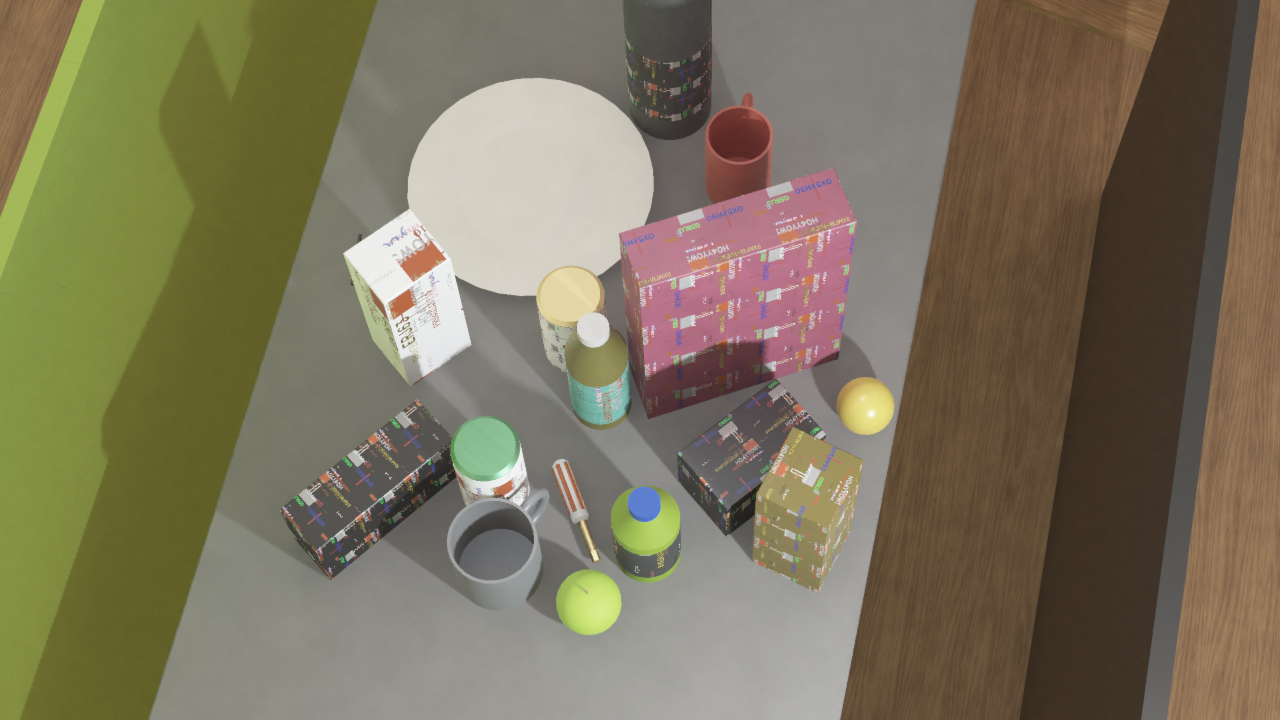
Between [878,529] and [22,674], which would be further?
[878,529]

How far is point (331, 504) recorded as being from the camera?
2066 millimetres

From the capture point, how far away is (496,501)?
2.07 meters

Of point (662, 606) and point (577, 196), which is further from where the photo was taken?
point (577, 196)

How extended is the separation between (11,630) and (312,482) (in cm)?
31.8

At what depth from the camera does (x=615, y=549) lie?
6.849ft

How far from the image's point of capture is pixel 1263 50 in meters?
3.23

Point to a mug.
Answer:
(737, 144)

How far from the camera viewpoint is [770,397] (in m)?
2.11

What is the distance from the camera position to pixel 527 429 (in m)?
2.18

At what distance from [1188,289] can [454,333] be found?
71.0 cm

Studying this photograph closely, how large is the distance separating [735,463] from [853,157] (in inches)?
15.87

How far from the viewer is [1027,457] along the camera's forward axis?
2984 millimetres

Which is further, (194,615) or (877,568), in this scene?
(877,568)

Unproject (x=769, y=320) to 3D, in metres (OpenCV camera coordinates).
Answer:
(0.122, -0.037, 2.062)

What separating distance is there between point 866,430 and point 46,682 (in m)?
0.86

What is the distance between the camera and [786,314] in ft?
6.77

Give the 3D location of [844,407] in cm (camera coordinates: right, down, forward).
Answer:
(20.0, 4.6, 213.6)
